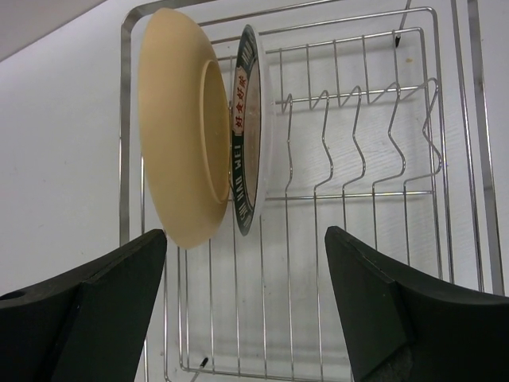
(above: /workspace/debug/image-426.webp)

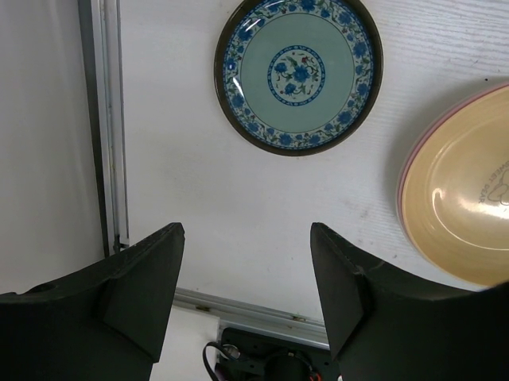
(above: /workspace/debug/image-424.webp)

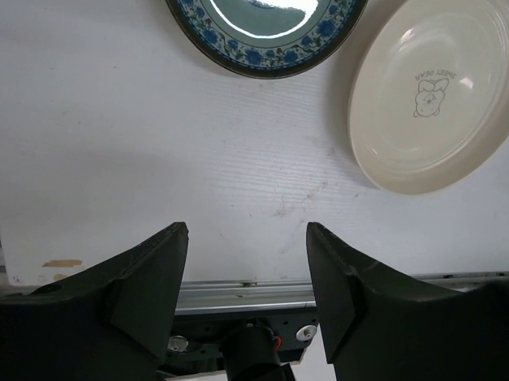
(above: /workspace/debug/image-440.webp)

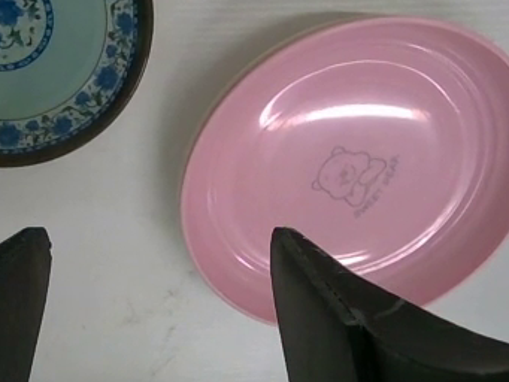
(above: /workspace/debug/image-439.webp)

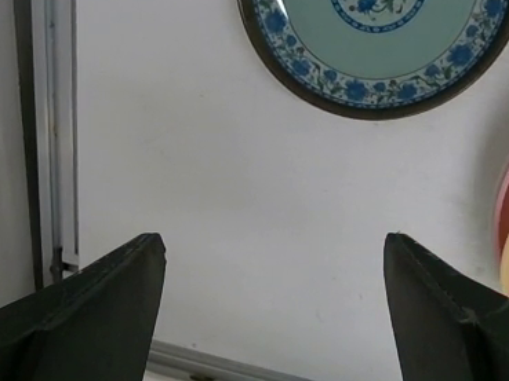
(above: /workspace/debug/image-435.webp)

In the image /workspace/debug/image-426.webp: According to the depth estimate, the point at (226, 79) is 39.2 cm from the camera.
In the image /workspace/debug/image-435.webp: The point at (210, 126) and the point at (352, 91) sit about 9.8 cm from each other.
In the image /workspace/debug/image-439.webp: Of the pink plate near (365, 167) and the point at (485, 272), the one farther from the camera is the point at (485, 272).
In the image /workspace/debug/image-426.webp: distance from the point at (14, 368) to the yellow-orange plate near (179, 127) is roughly 15.4 cm
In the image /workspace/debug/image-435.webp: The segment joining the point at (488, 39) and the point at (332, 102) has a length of 8.9 cm.
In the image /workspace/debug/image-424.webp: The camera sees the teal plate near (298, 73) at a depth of 28.9 cm.
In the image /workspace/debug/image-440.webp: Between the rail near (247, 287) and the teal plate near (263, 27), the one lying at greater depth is the rail.
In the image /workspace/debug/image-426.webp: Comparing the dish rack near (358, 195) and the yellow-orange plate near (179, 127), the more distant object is the dish rack.
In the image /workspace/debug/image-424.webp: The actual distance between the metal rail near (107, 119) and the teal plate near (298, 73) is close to 22.7 cm.
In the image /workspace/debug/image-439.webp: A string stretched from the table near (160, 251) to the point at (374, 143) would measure 14.2 cm.
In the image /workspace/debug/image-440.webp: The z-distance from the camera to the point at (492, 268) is 47.4 cm.
